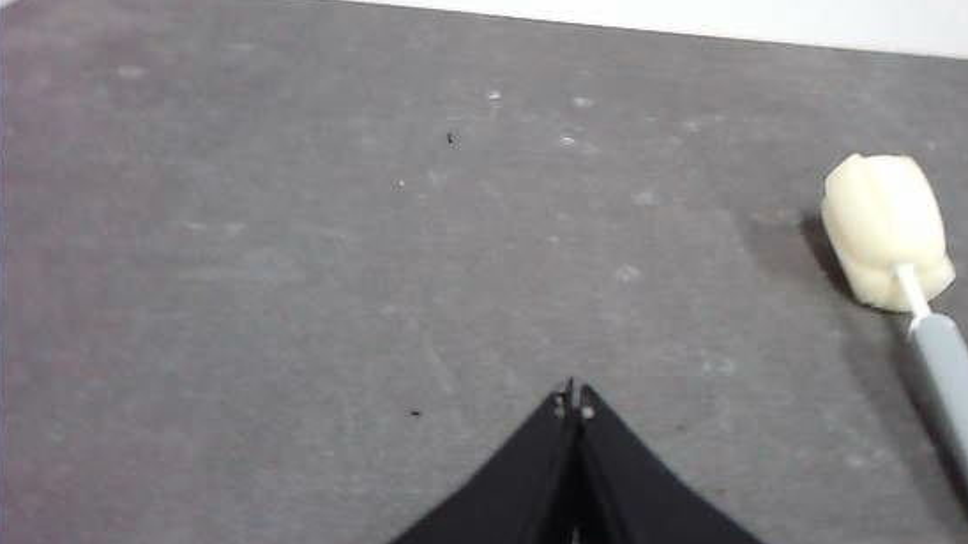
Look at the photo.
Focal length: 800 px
Straight-line range from the fingertips to the sponge: 28.4 centimeters.
